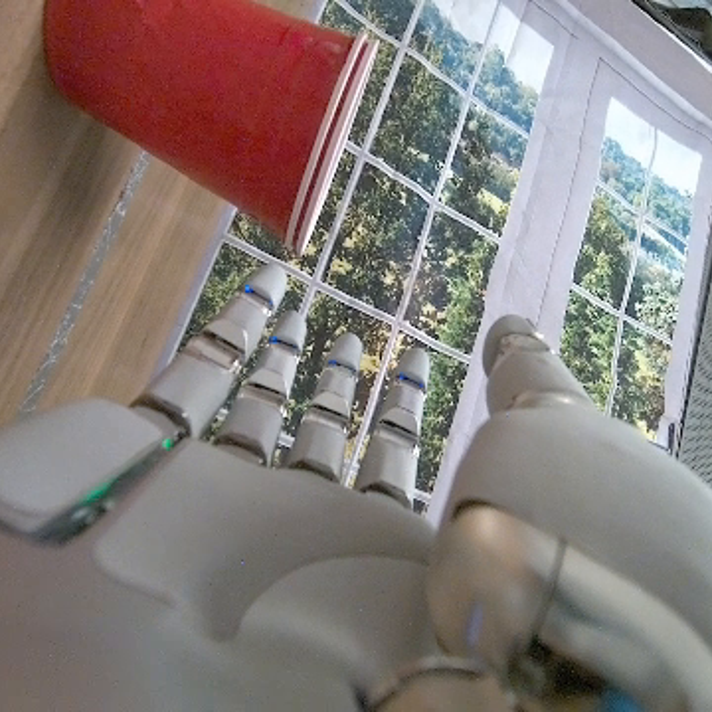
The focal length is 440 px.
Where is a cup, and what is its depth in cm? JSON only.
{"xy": [202, 89], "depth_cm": 18.2}
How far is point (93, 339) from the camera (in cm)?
33.8
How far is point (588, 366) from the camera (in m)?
0.744
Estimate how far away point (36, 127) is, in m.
0.195
